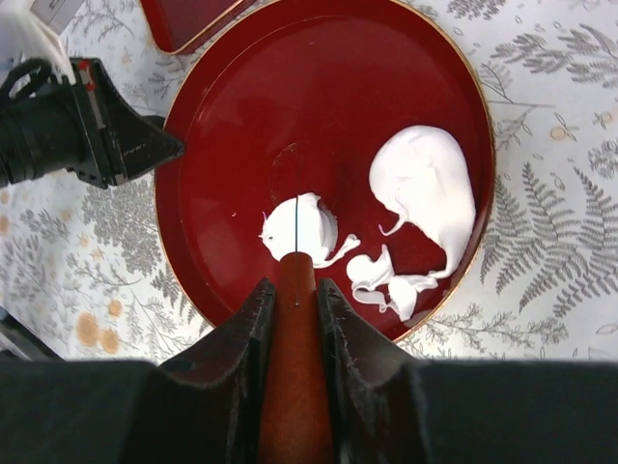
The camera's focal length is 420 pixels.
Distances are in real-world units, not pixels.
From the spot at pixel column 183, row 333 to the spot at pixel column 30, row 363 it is 41 cm.
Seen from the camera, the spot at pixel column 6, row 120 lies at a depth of 28 cm.
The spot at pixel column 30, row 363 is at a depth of 3 cm.
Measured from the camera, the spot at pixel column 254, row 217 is 38 cm away.
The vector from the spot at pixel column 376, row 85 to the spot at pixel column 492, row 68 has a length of 9 cm.
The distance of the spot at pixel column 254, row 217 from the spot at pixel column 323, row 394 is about 30 cm.
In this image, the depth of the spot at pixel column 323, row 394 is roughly 9 cm.
